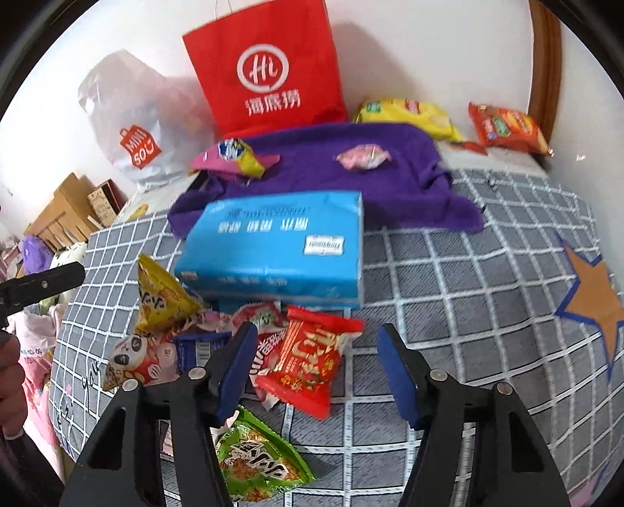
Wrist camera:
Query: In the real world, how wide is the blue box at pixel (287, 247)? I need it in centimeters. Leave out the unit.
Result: 9.0
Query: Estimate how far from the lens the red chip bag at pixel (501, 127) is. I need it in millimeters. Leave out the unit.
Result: 296
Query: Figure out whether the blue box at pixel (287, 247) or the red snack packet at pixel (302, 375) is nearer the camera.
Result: red snack packet
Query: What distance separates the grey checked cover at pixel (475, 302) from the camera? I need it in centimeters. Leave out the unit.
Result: 17.3
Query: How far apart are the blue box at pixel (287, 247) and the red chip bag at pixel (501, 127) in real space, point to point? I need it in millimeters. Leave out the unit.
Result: 465
